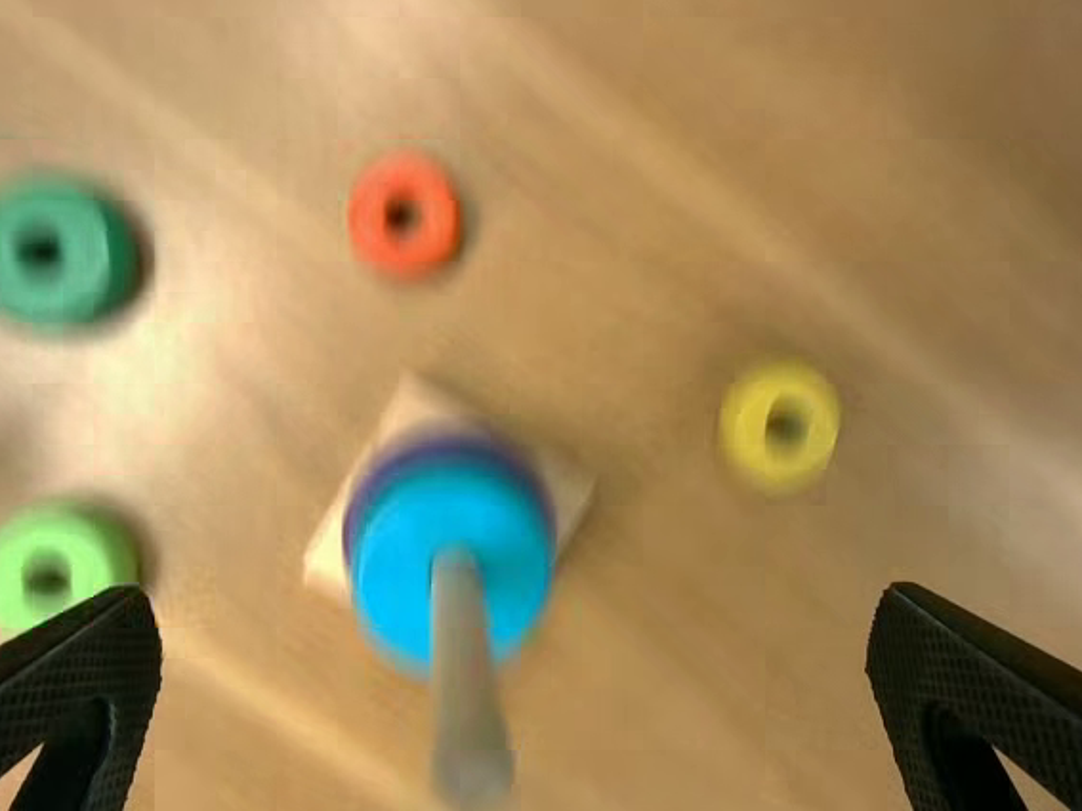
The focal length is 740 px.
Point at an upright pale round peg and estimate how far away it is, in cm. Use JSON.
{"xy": [468, 707], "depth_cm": 13.2}
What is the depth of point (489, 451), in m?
0.257
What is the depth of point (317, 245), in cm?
29.4
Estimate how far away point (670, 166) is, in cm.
30.7
